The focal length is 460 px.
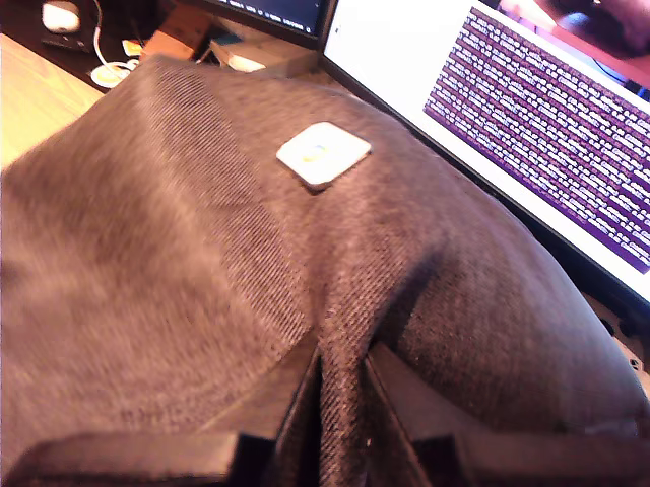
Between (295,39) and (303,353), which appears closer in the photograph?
(303,353)

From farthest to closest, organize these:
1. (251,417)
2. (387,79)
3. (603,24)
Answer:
(387,79)
(603,24)
(251,417)

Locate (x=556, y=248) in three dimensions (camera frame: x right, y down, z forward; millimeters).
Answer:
(234, 2, 481)

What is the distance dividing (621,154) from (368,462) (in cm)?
40.6

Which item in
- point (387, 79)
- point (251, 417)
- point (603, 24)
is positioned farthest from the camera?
point (387, 79)

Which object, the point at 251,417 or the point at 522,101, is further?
the point at 522,101

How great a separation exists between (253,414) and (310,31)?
1.892ft

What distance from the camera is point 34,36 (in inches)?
26.20

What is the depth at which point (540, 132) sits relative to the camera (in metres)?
0.443

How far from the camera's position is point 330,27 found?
0.564 meters

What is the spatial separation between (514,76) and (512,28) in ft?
0.137

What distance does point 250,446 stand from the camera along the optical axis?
63mm

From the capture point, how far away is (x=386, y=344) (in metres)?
0.124

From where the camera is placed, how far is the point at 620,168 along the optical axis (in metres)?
0.408

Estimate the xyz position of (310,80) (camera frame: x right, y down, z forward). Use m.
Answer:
(-0.033, -0.257, 0.715)

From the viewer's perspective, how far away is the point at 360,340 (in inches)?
4.44

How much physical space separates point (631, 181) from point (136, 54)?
2.117 feet

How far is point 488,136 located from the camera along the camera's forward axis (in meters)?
0.481

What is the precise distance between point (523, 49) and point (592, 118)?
0.290ft

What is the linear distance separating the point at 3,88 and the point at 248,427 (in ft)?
2.254

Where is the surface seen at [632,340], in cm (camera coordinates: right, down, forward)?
(33.1, 10.4, 50.8)

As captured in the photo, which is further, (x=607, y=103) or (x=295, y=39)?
(x=295, y=39)

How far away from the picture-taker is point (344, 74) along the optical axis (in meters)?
0.578
